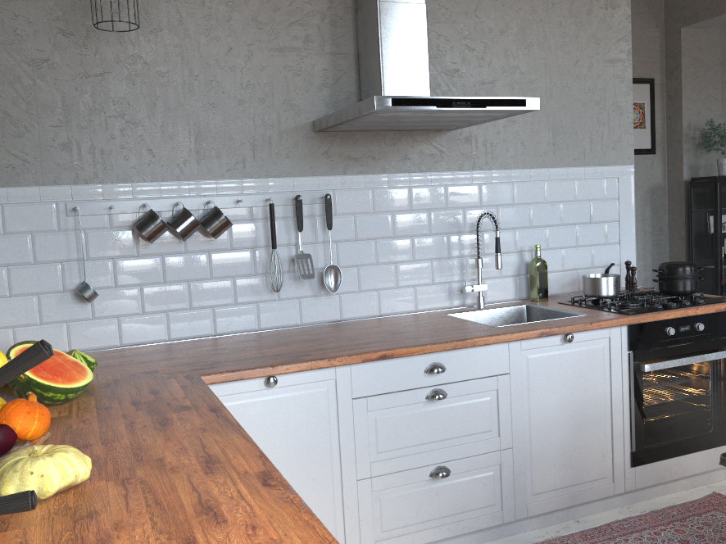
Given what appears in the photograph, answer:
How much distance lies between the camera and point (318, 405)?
2561 mm

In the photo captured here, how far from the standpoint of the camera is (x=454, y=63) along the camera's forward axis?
138 inches

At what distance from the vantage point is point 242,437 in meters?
1.70

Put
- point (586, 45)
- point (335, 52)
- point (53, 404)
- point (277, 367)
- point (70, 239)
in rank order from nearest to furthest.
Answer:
1. point (53, 404)
2. point (277, 367)
3. point (70, 239)
4. point (335, 52)
5. point (586, 45)

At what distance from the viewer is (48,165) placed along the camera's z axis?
287 centimetres

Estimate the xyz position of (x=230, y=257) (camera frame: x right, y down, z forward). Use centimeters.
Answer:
(-57, -6, 312)

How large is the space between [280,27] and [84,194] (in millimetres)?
1101

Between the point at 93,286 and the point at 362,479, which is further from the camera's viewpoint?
the point at 93,286

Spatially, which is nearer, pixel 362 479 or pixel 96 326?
pixel 362 479

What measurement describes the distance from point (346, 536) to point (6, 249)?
1670 mm

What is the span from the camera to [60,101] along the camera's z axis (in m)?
2.87

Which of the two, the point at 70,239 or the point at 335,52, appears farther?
the point at 335,52

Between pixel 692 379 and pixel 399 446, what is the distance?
56.3 inches

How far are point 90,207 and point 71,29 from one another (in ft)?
2.30

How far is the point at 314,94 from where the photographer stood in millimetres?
3251

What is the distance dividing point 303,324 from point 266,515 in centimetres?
202

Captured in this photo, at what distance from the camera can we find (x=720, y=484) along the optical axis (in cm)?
334

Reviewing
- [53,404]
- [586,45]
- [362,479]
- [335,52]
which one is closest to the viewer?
[53,404]

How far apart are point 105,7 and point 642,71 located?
16.4ft

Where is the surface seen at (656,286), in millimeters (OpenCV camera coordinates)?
(2697, 132, 6611)

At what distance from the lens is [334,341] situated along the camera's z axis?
2.84 m

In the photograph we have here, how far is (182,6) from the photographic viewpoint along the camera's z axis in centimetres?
302

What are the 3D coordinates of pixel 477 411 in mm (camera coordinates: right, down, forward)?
(443, 541, 2807)
